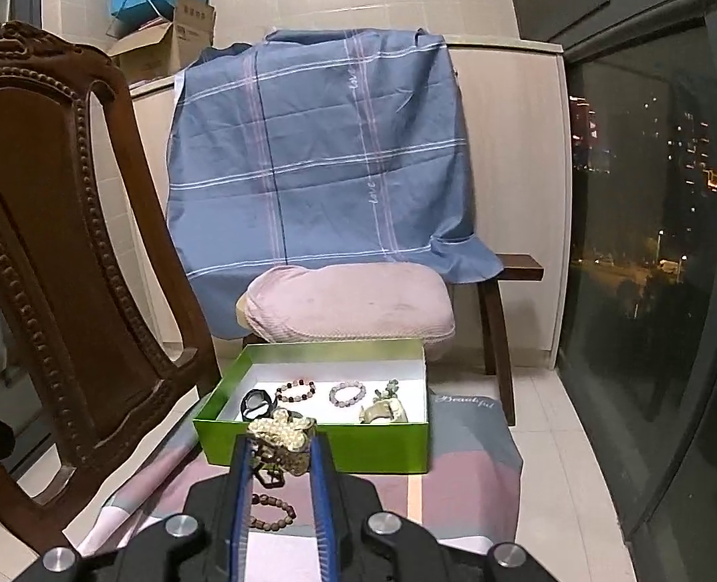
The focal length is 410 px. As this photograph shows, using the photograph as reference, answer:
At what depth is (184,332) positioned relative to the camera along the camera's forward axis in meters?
0.567

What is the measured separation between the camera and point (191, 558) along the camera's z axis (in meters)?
0.060

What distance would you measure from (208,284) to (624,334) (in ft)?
3.903

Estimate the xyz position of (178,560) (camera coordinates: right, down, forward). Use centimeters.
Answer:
(-3.1, 4.9, 5.8)

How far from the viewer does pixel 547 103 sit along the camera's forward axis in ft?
3.630

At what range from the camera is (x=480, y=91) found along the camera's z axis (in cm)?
112.5

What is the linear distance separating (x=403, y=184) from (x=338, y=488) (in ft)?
3.912

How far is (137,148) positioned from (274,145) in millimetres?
752

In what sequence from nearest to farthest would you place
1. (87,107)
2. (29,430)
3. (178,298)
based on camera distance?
(87,107) → (178,298) → (29,430)

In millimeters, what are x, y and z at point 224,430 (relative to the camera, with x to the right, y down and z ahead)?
(-152, 161, 438)

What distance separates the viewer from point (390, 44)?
1.087m

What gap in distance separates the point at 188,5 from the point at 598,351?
6.203ft

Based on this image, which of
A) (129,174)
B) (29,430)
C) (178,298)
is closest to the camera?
(129,174)

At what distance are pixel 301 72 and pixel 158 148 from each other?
22.90 inches

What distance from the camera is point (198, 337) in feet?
1.880

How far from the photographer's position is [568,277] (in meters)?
1.303

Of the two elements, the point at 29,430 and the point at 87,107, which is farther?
the point at 29,430

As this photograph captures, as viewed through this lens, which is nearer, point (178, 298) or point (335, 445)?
point (335, 445)

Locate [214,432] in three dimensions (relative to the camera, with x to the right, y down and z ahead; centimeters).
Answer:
(-16.7, 16.6, 44.1)

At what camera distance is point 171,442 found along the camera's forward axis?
1.524 ft

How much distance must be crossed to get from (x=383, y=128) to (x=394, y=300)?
2.154ft

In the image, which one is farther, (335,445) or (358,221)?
(358,221)

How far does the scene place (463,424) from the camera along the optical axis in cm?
49.8
